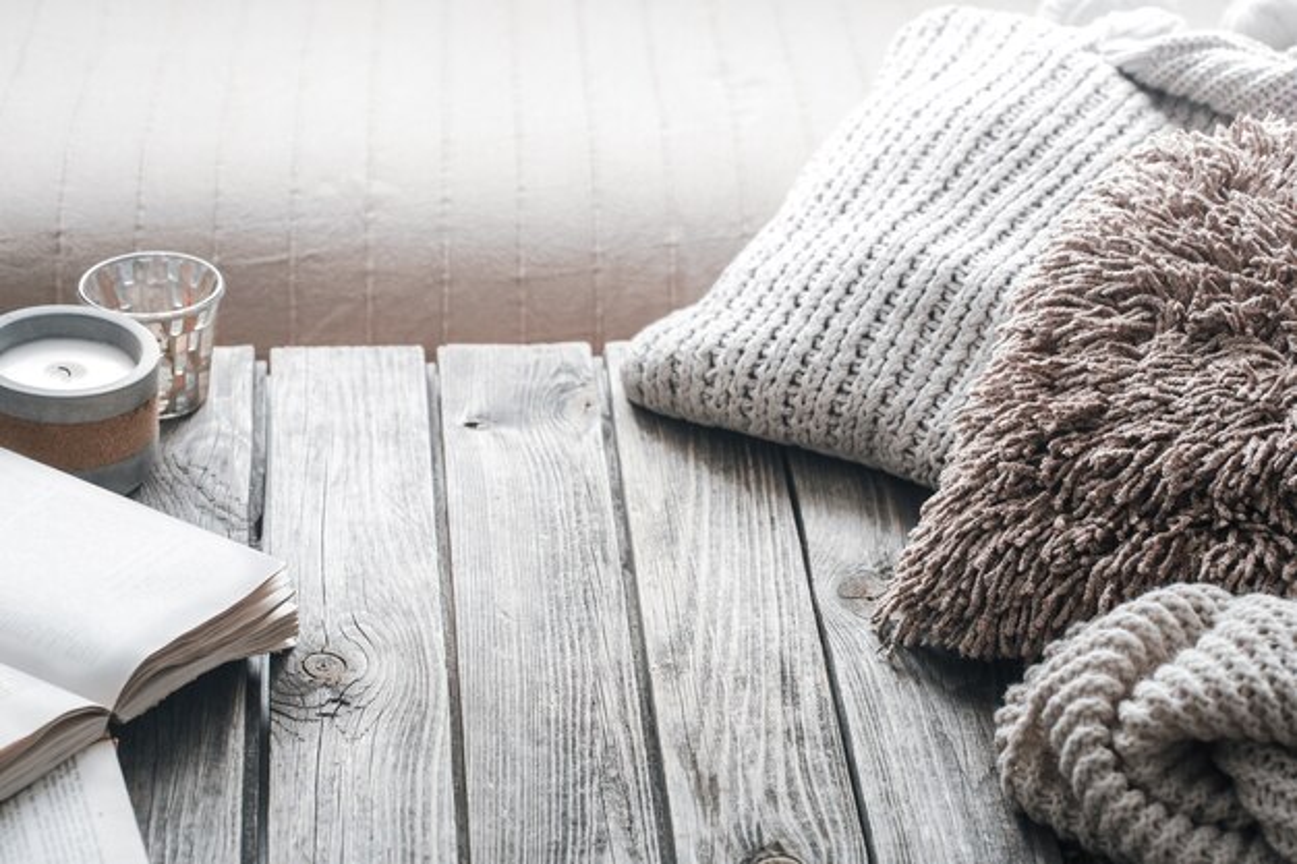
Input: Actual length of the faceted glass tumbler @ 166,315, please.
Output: 8 centimetres
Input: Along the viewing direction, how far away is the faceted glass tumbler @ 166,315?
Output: 139 centimetres
